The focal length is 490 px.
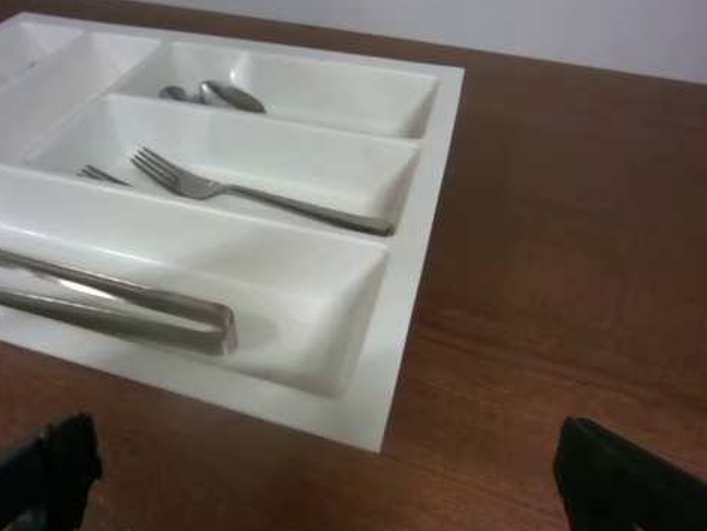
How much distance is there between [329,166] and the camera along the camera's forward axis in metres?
0.35

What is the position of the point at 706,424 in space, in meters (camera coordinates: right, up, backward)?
(0.173, -0.078, -0.249)

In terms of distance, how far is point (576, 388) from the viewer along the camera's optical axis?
0.26 m

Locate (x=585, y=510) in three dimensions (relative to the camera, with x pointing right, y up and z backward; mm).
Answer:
(40, -43, -87)

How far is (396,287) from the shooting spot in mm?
229

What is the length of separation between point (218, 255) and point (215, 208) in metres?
0.03

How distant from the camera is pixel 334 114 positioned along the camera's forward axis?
412 millimetres

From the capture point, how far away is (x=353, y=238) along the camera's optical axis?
253mm

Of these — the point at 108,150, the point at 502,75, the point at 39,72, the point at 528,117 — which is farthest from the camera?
the point at 502,75

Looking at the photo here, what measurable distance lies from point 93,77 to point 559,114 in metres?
0.44

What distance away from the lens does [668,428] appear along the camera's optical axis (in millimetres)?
246

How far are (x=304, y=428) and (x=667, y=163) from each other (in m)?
0.39

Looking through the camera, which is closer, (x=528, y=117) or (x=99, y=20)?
(x=528, y=117)

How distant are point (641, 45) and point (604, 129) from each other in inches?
5.77

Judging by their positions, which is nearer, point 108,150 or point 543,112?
point 108,150

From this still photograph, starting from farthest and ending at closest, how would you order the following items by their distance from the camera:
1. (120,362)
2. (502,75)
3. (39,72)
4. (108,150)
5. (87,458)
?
1. (502,75)
2. (39,72)
3. (108,150)
4. (120,362)
5. (87,458)

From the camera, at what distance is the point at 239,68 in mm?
414

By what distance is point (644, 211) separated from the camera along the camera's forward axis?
0.37 meters

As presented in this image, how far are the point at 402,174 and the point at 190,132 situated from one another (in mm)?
161

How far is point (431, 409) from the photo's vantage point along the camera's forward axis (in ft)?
0.80

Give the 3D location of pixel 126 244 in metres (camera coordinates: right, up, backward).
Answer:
(-0.141, 0.013, -0.291)

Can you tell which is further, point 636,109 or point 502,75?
point 502,75

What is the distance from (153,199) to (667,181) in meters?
0.38
